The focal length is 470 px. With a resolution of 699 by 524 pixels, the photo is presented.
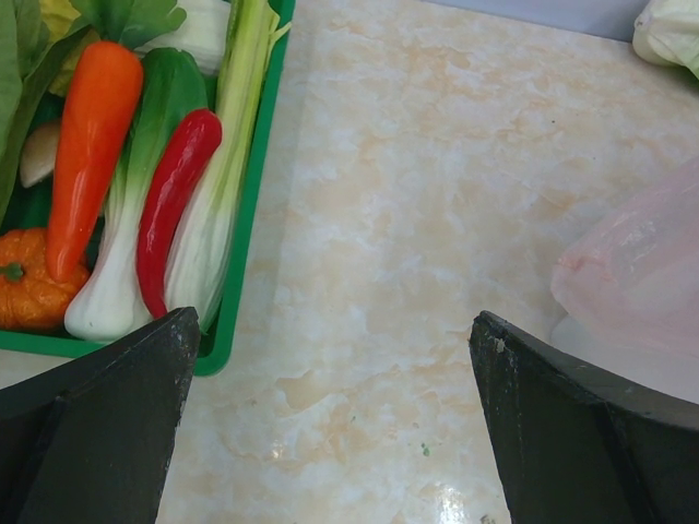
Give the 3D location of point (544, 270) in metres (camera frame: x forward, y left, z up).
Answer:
(0.450, -0.183, -0.008)

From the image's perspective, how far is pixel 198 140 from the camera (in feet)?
1.085

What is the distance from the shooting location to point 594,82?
55.5 centimetres

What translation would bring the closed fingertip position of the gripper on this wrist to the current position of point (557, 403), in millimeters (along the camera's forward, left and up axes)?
(-56, -47, -8)

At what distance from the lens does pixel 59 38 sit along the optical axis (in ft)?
1.149

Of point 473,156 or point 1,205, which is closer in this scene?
point 1,205

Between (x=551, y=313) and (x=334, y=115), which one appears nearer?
(x=551, y=313)

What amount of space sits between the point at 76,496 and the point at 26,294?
281mm

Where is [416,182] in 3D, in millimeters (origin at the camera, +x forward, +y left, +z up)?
(459, -64, 76)

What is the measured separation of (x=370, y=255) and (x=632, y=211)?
20.2 centimetres

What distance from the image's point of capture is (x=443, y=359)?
0.400 m

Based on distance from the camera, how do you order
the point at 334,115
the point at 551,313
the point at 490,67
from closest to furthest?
1. the point at 551,313
2. the point at 334,115
3. the point at 490,67

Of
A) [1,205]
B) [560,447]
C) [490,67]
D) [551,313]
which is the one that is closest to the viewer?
[560,447]

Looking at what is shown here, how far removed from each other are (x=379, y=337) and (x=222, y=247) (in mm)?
149

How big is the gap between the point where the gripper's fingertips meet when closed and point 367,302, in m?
0.258

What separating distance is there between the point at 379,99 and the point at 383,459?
1.124ft

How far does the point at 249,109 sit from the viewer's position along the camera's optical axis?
1.247 feet

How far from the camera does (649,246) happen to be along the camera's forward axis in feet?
0.927

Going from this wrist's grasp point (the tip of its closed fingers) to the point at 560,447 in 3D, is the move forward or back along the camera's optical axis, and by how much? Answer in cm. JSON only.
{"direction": "back", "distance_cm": 5.7}

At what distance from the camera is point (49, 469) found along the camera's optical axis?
0.234 feet

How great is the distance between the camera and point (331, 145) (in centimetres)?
45.7

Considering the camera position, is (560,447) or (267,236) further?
(267,236)

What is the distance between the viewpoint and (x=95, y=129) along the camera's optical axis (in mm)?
315

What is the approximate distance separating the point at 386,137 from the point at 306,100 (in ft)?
0.288

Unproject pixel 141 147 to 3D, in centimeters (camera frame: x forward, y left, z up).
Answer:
(34.0, 15.3, 8.4)

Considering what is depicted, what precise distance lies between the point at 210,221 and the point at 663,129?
51.7 cm

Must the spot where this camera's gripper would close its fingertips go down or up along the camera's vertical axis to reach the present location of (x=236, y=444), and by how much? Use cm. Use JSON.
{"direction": "down", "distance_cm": 11.7}
